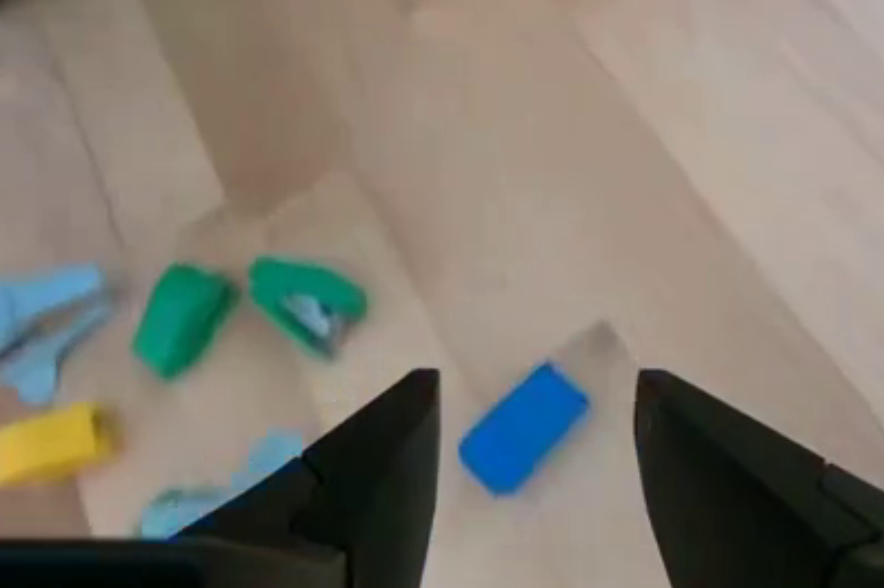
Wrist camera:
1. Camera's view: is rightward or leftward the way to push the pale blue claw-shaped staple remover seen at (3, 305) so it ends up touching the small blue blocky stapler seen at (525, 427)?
Rightward.
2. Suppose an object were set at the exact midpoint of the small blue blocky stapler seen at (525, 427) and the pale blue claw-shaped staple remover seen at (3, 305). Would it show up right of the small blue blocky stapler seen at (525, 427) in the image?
No.
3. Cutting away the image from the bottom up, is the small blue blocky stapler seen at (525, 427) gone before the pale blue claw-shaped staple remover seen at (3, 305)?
Yes.
